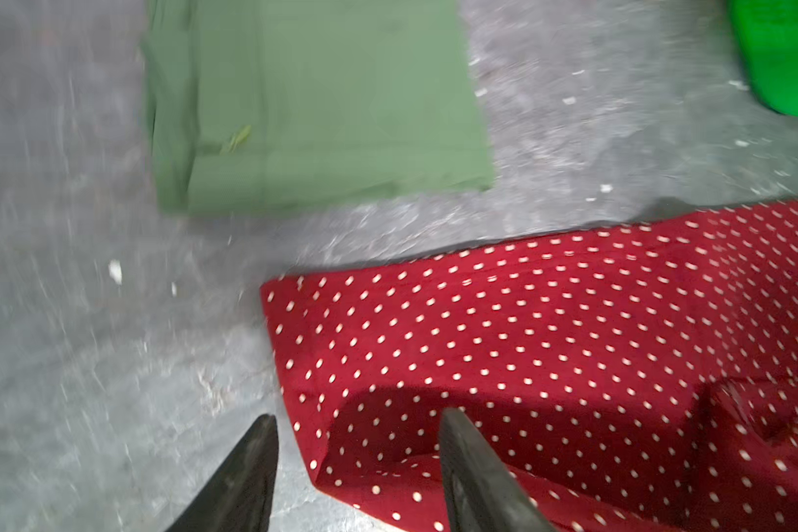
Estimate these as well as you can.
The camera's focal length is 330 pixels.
**Question:** In order to align with the red polka-dot skirt at 627,351, should the arm translate left or right?
**Answer:** right

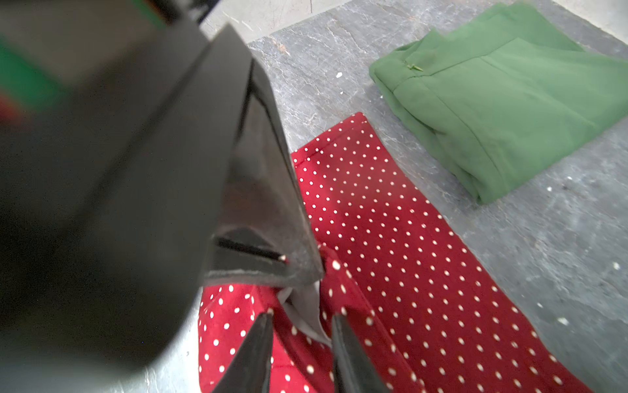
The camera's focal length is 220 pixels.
**Question:** In order to align with the red polka-dot skirt at 445,336, should the arm translate left or right?
**Answer:** right

